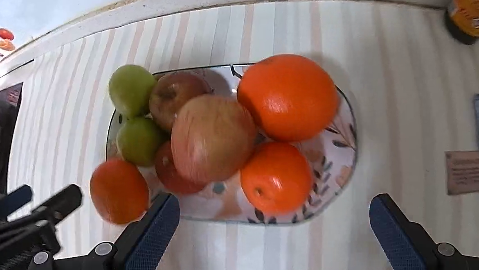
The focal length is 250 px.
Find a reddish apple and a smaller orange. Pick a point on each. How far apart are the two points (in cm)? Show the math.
Reddish apple: at (214, 139), depth ≈ 16.6 cm
Smaller orange: at (275, 178), depth ≈ 18.6 cm
Offset in the image plane ≈ 5.1 cm
Depth offset = 18.6 − 16.6 = 2.0 cm
Total distance = √(offset in the image plane² + depth offset²) = √(5.1² + 2.0²) = 5.5 cm
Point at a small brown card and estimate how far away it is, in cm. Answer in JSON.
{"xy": [468, 173], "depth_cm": 21.8}
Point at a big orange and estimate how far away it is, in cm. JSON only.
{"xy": [288, 96], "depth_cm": 18.6}
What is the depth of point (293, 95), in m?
0.186
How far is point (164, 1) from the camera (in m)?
0.297
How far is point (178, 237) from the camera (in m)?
0.241
